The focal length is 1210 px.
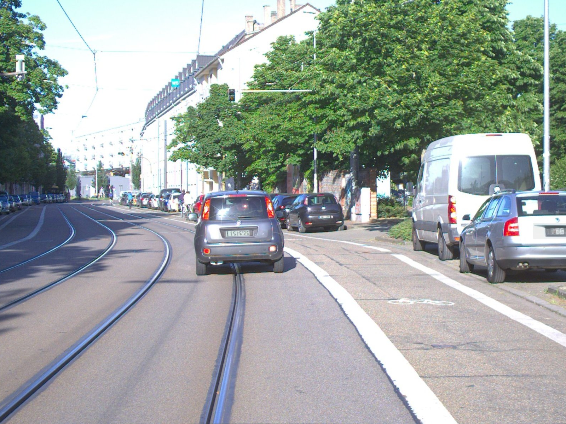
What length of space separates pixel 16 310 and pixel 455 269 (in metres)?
9.74

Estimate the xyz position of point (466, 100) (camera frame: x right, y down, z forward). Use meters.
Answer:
(4.88, -2.94, 32.34)

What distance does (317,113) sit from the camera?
54495mm

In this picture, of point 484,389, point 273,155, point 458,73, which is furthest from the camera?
point 273,155

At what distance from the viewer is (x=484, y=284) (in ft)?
62.9

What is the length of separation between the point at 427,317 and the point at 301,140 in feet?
153

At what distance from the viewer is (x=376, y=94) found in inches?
1279

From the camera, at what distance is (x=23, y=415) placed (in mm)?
8436

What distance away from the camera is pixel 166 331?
43.6 feet

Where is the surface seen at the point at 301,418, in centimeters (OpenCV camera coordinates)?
(13, 138, 819)

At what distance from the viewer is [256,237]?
21115 mm

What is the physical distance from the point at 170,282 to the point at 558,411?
12403 millimetres

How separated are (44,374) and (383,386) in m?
2.88

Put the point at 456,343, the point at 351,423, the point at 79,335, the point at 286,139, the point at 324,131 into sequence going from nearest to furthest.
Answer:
1. the point at 351,423
2. the point at 456,343
3. the point at 79,335
4. the point at 324,131
5. the point at 286,139

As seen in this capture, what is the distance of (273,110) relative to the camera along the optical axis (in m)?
70.6

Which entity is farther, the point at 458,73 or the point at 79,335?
the point at 458,73

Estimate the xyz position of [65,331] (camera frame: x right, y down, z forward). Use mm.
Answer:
(-2383, 1304, 13300)

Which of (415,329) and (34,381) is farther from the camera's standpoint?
(415,329)

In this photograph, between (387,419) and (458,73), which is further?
(458,73)

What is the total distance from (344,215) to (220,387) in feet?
117

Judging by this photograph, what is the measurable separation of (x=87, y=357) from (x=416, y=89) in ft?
73.0

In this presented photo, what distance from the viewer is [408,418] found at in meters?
8.14

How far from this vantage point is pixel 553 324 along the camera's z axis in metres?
14.0
